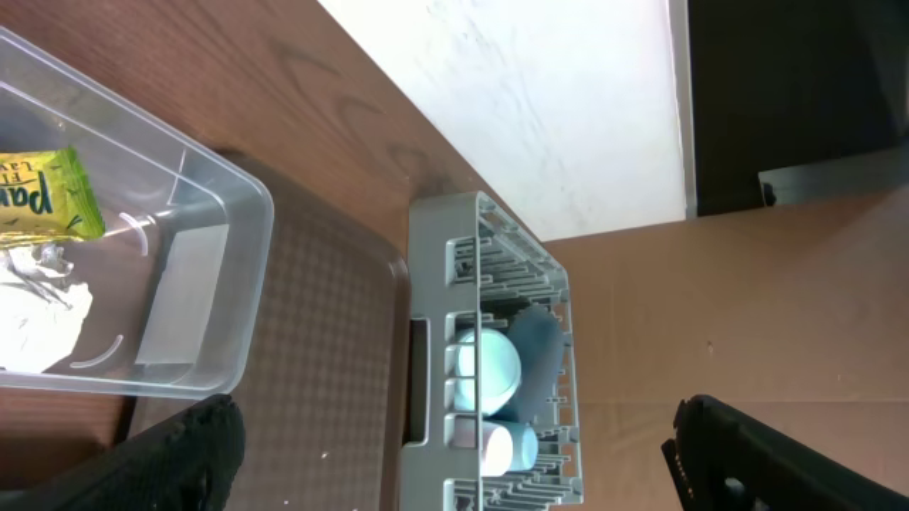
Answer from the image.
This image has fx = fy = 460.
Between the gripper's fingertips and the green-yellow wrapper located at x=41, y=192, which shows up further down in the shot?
The gripper's fingertips.
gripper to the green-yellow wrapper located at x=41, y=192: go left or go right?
Left.
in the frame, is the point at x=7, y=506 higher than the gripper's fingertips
No.
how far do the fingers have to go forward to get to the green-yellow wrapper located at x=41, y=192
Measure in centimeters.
14.8 cm.
